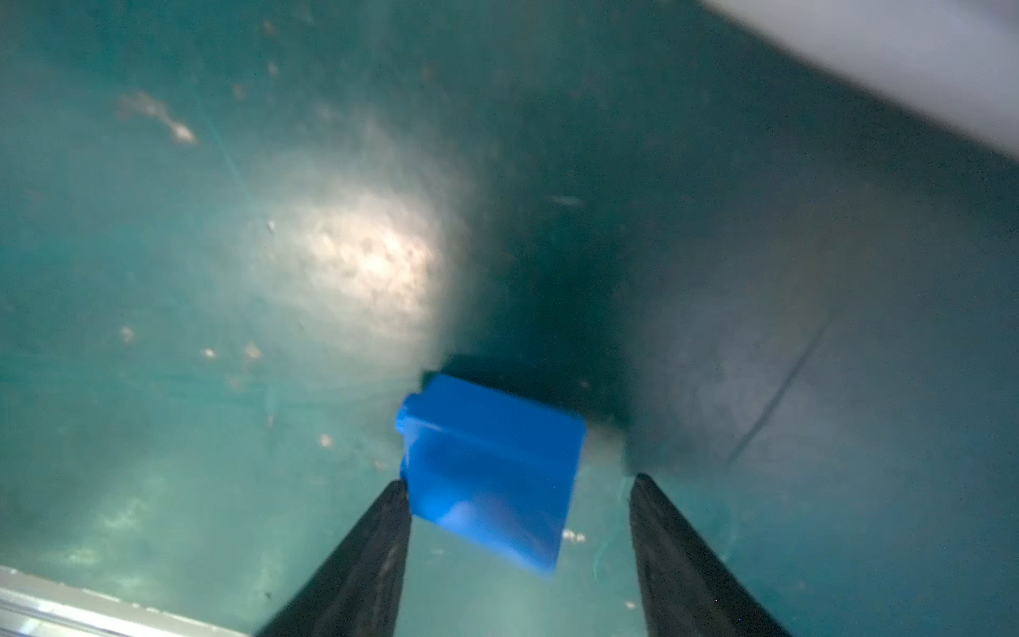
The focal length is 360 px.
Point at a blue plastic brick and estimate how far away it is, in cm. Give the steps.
Pixel: (490, 447)
Opposite edges: (405, 446), (570, 497)
Span in pixels = sqrt((570 - 405)^2 + (497 - 446)^2) = 173 px
True span ≈ 3.9 cm
Depth = focal length * true span / span in pixels = 360 * 3.9 / 173 = 8.1 cm
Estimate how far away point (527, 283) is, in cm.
8.2
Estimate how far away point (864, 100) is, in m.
0.064
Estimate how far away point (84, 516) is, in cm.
12.7
